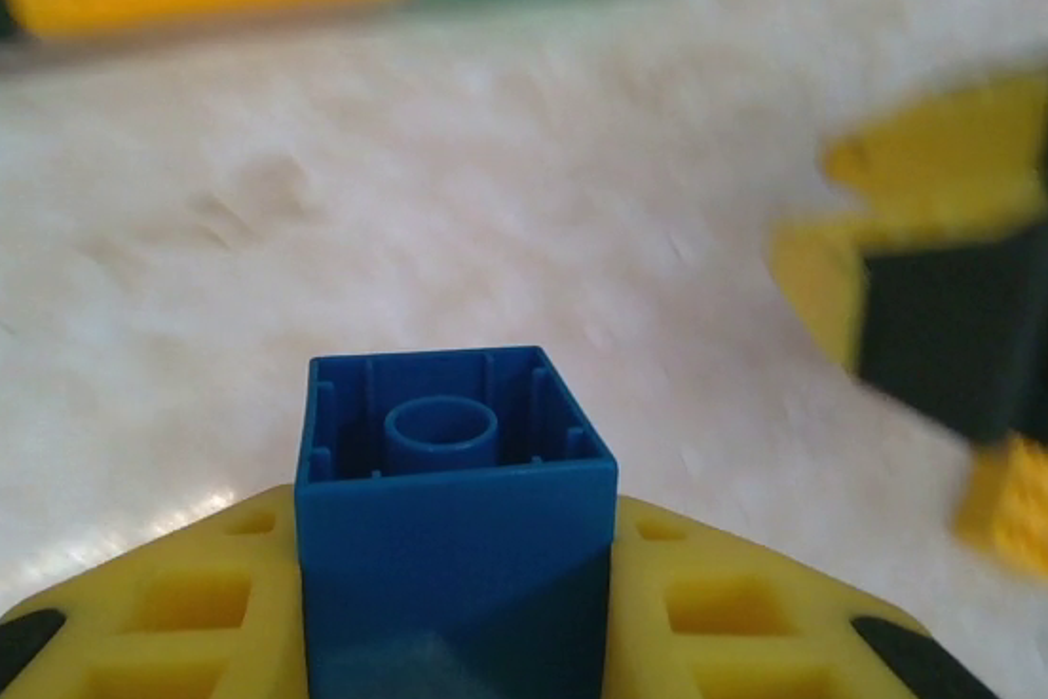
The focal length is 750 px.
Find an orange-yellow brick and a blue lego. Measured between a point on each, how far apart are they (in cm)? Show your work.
Orange-yellow brick: at (1016, 504), depth ≈ 26.8 cm
Blue lego: at (454, 492), depth ≈ 7.1 cm
Offset across the image ≈ 21.6 cm
Depth offset = 26.8 - 7.1 = 19.7 cm
Straight-line distance = √(offset across the image² + depth offset²) = √(21.6² + 19.7²) = 29.2 cm
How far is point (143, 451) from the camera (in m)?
0.230
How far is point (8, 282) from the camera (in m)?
0.234
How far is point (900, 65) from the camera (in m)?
0.335
